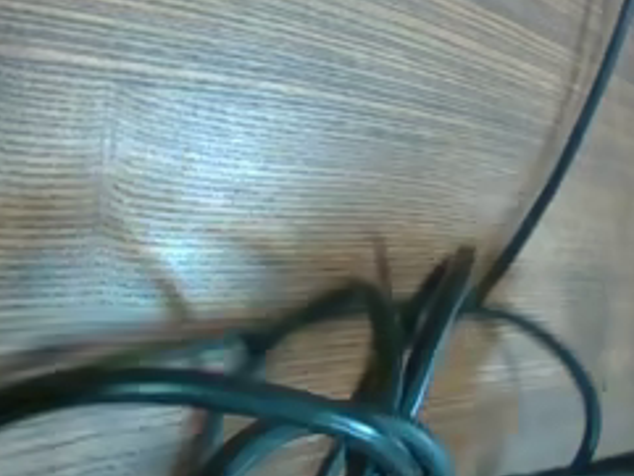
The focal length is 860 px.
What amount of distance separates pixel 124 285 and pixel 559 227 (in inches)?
9.77

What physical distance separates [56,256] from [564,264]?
0.28 metres

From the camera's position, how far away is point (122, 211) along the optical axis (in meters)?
0.20

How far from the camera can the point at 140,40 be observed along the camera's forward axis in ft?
0.66

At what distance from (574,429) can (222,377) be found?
0.946ft

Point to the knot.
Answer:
(395, 458)

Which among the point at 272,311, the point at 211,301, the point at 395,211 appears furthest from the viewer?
the point at 395,211

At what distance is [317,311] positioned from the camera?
0.876 feet

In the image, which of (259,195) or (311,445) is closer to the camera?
(259,195)

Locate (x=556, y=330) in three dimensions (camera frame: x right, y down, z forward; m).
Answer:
(0.111, 0.044, 0.412)

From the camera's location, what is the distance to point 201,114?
220 mm

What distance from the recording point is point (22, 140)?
17.9 cm

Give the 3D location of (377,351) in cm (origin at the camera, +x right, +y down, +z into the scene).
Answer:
(2.0, 3.9, 29.6)

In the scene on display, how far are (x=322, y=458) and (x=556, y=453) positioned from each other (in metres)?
0.20

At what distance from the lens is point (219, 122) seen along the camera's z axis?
0.23m

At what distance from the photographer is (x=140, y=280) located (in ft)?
0.69

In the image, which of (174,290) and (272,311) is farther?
(272,311)

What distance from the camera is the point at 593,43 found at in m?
0.40
